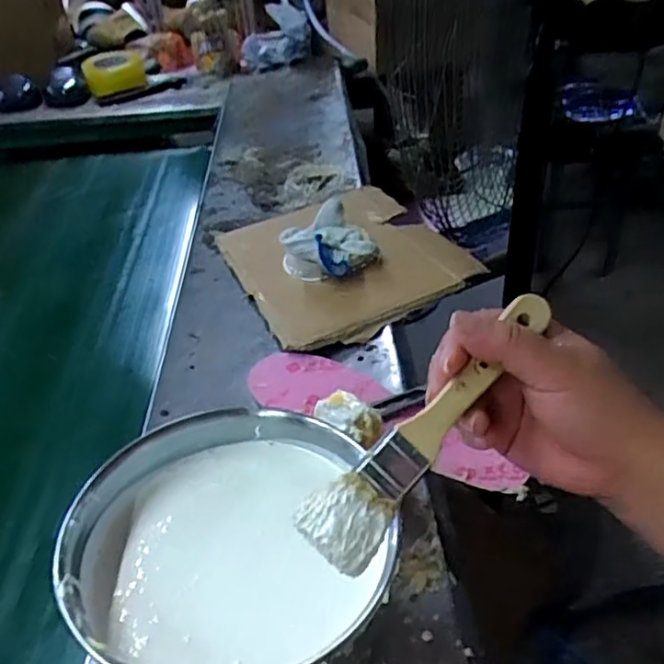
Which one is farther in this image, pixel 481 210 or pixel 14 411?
pixel 481 210

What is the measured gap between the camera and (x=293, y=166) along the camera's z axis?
1057mm

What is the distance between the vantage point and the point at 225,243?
812mm

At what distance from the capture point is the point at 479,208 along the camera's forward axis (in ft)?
5.164

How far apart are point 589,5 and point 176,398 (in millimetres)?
622

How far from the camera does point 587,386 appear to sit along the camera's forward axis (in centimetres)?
29.3

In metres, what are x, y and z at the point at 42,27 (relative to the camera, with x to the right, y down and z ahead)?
(-0.705, -0.743, 1.542)

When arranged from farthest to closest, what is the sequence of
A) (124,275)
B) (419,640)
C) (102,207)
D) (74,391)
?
(102,207) > (124,275) > (74,391) > (419,640)

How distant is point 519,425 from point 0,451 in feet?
1.661

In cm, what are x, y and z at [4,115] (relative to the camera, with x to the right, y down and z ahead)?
(-76.7, -50.6, 148.0)

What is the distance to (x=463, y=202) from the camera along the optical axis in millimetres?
1581

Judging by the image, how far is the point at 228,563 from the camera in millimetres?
354

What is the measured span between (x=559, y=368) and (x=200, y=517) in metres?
0.222

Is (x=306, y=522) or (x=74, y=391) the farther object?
(x=74, y=391)

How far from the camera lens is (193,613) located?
1.085ft

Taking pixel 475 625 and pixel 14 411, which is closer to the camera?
pixel 14 411

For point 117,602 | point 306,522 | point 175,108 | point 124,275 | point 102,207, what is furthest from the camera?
point 175,108

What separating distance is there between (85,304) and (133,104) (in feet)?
2.596

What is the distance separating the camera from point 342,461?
39.1 centimetres

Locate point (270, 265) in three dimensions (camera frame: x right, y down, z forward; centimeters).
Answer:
(-7.1, -7.8, 74.0)

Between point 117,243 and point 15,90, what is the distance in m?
0.821

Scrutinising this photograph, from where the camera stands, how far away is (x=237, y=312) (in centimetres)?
69.7

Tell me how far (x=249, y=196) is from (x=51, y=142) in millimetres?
804
